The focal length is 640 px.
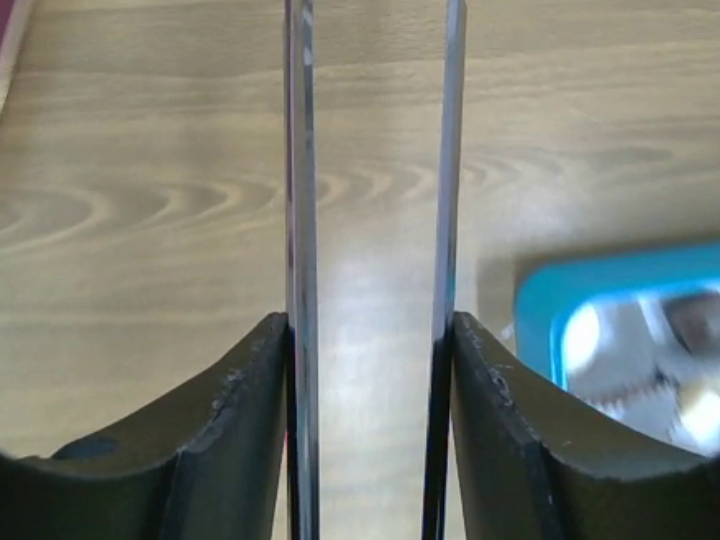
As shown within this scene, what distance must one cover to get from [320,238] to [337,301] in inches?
1.29

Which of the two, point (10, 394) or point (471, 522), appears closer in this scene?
point (471, 522)

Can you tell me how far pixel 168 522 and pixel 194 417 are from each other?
25 mm

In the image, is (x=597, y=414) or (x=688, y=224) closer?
(x=597, y=414)

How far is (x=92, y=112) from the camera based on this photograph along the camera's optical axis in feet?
0.976

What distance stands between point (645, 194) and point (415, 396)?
0.520ft

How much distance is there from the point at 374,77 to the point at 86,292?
17.4 cm

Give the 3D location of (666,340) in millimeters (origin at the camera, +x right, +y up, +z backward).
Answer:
(158, -36, -326)

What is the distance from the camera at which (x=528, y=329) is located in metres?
0.312

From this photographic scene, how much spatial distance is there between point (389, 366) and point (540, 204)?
113 millimetres

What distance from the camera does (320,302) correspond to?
32.4 centimetres

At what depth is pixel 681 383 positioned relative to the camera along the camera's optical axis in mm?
319

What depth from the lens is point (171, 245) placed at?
1.026ft

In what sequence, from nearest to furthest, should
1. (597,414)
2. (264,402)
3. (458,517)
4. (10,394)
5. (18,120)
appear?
(597,414) < (264,402) < (18,120) < (10,394) < (458,517)

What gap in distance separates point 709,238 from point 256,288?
0.238 metres

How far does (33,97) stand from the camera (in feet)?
0.966

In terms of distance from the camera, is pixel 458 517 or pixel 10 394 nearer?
pixel 10 394

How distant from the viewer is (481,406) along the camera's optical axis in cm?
10.6

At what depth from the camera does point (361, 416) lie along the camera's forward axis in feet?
1.110

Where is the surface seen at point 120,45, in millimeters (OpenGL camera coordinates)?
(-110, 103, -292)

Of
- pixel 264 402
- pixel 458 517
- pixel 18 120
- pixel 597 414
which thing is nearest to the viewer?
pixel 597 414

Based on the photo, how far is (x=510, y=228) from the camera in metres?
0.323

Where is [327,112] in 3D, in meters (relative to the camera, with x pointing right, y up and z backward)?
(-0.016, 0.075, -0.305)
